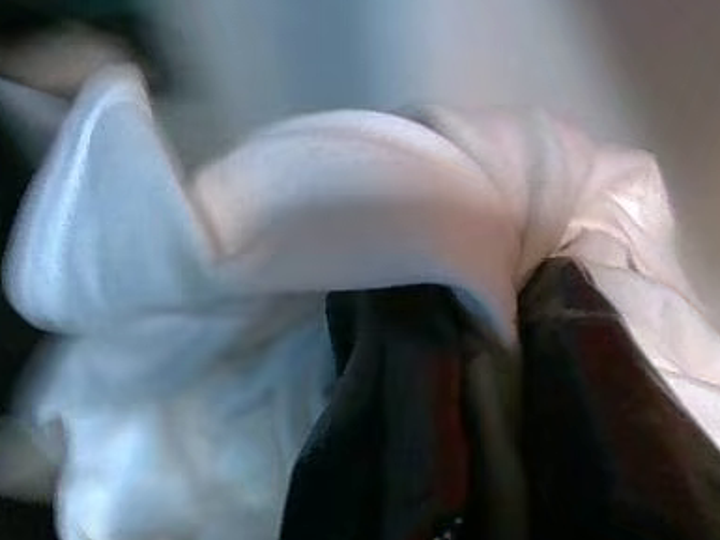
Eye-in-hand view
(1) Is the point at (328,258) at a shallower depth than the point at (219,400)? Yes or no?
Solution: yes
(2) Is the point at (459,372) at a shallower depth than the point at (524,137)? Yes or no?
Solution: yes
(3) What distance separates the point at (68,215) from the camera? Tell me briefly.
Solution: From the viewpoint of this photo, the point at (68,215) is 3.9 inches away.
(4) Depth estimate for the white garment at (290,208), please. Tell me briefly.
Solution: In camera coordinates, the white garment at (290,208) has a depth of 3.5 inches.
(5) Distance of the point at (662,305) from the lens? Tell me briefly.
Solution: From the lens, the point at (662,305) is about 4.0 inches away.
